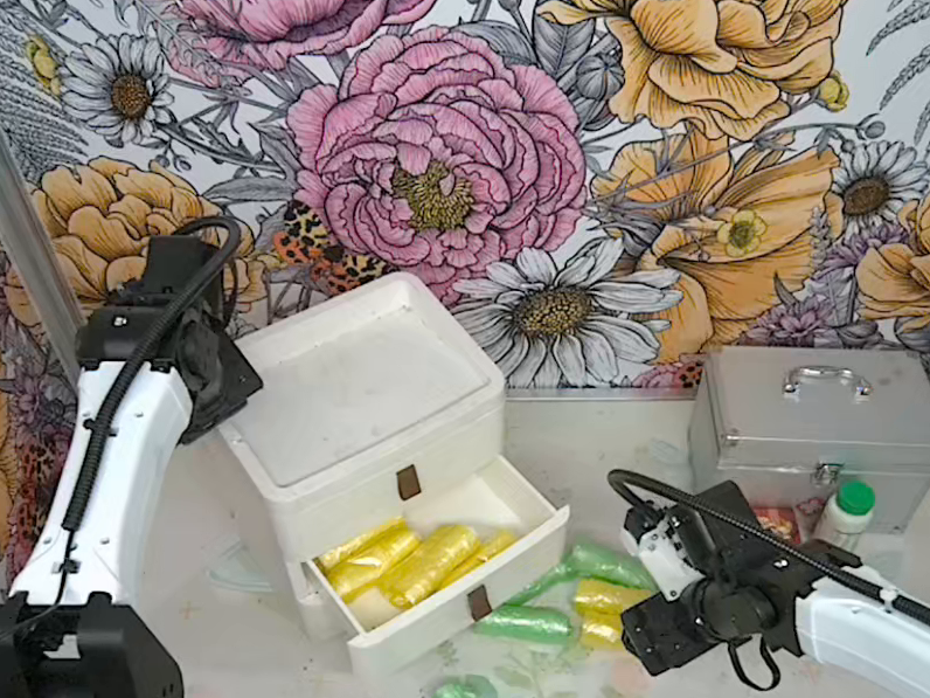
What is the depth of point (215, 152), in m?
1.000
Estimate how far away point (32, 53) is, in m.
0.914
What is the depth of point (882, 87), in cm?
95.1
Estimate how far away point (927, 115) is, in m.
0.974
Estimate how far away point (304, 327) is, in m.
0.931
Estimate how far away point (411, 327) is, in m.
0.967
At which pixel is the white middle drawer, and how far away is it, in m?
(377, 591), 0.919 m
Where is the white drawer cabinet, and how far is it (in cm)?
(391, 401), 89.4 cm
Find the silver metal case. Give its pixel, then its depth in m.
(764, 439), 1.002 m
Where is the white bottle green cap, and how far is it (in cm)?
(849, 511), 100.0 cm
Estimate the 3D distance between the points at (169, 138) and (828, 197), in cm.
76.0
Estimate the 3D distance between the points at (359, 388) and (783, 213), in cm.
55.6
